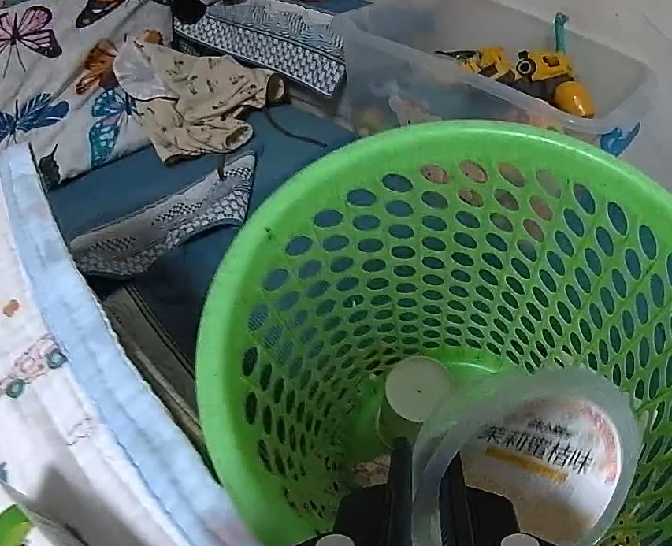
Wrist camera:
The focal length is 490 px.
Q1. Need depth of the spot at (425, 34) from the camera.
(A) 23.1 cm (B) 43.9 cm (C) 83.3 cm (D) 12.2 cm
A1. (C) 83.3 cm

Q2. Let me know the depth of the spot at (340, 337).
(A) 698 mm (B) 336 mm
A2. (B) 336 mm

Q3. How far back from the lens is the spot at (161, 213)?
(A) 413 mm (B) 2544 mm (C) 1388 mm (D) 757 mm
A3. (D) 757 mm

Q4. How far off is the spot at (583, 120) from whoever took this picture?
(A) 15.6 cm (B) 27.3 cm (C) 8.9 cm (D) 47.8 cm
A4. (D) 47.8 cm

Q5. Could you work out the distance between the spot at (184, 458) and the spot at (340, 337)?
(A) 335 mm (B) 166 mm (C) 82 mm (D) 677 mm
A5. (B) 166 mm

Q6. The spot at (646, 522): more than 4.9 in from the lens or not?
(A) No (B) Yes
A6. (B) Yes

